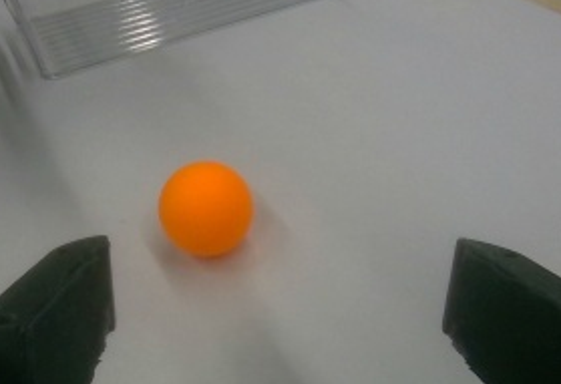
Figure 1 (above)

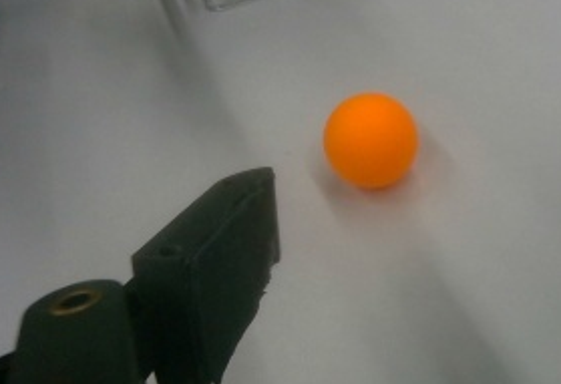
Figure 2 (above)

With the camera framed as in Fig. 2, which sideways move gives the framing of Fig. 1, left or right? right
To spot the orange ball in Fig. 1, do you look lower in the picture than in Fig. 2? yes
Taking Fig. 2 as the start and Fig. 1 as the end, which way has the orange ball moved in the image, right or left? left
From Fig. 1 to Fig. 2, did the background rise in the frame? yes
